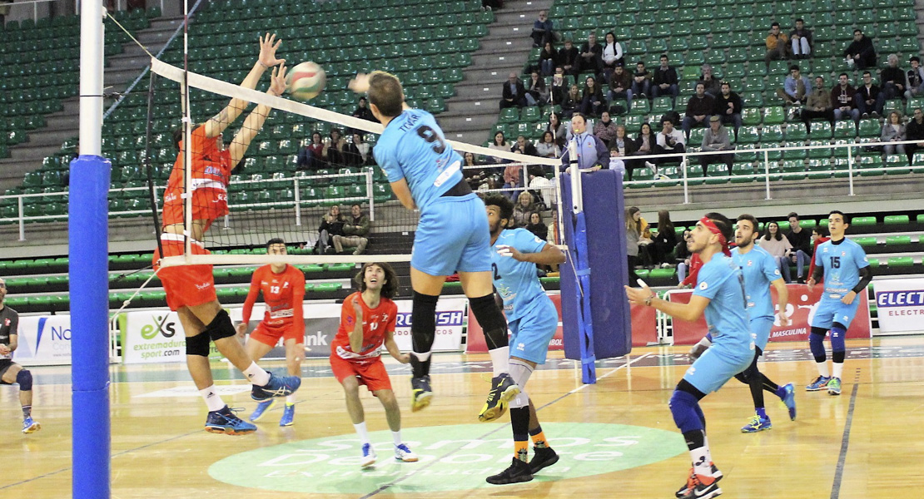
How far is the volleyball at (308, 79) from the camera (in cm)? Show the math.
Endpoints: (307, 61), (306, 101)
Real size ≈ 27.3 cm
Size in pixels = √((307 − 306)² + (101 − 61)²) = 40 px
Focal length ≈ 960 px
Distance from the camera = focal length × real size ÷ size in pixels = 960 × 27.3 ÷ 40 = 655.2 cm
